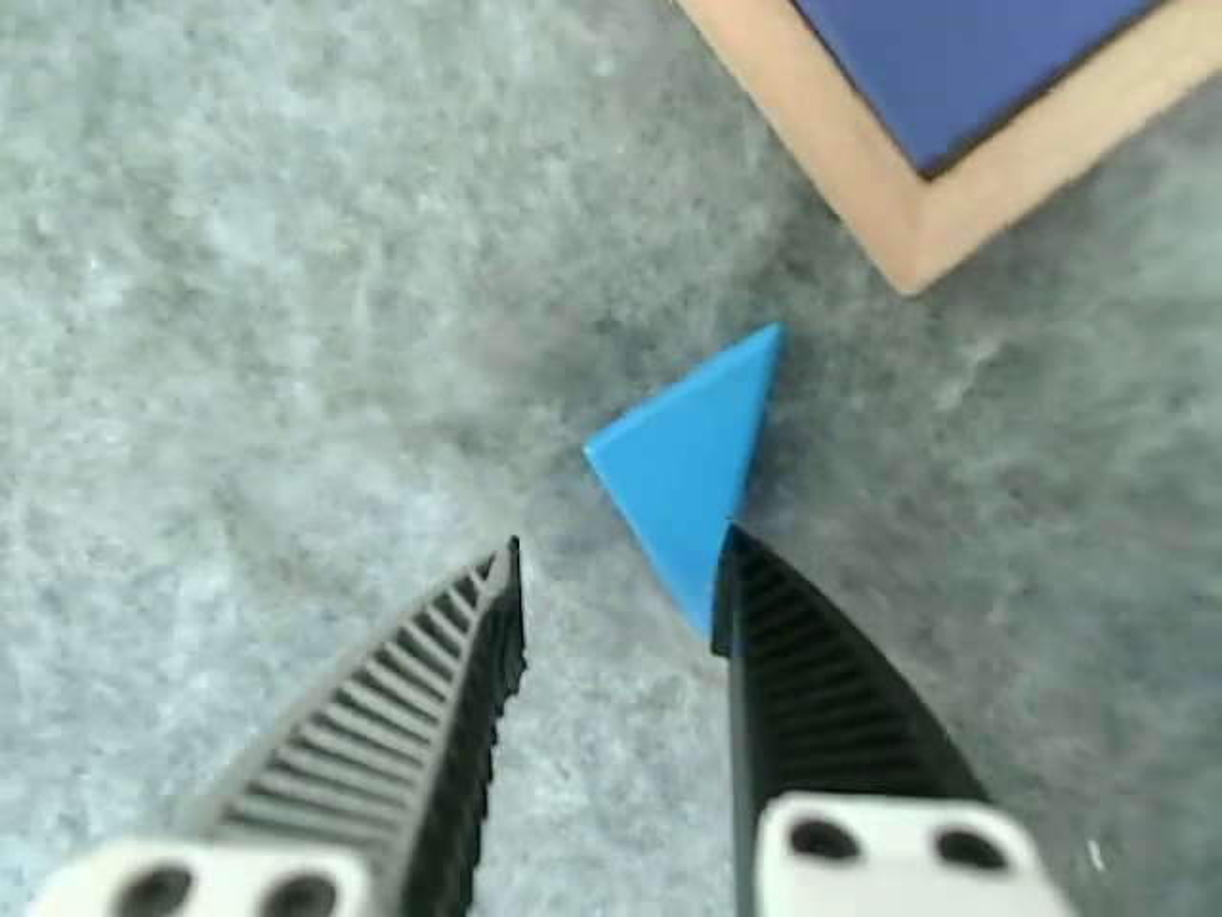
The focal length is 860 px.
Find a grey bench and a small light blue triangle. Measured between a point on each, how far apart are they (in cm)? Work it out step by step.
Grey bench: at (230, 230), depth ~ 14.5 cm
Small light blue triangle: at (684, 469), depth ~ 13.0 cm
Difference in the image plane ~ 8.5 cm
Depth difference = 14.5 - 13.0 = 1.5 cm
Total distance = sqrt(difference in the image plane**2 + depth difference**2) = sqrt(8.5**2 + 1.5**2) = 8.6 cm
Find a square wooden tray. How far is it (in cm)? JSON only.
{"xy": [917, 230], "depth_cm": 11.8}
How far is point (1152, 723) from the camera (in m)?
0.133
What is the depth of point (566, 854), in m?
0.153
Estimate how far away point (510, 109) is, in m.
0.134
